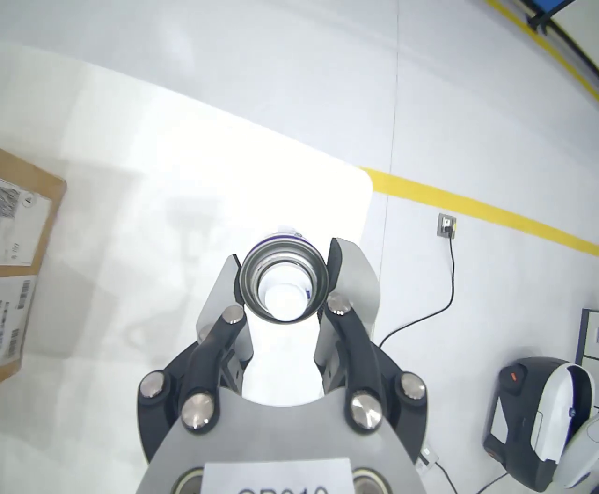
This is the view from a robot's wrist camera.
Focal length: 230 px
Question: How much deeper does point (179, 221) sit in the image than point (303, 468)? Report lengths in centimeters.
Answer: approximately 23.5 centimetres

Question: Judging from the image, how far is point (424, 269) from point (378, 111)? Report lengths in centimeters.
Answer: approximately 80.0 centimetres

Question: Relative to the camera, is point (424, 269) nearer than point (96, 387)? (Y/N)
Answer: N

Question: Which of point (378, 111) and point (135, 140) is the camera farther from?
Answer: point (378, 111)

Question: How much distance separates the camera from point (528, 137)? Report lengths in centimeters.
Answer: approximately 136.7 centimetres

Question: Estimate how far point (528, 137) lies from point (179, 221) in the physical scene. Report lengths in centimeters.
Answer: approximately 219.4 centimetres

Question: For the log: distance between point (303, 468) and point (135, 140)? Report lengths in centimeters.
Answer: approximately 34.8 centimetres

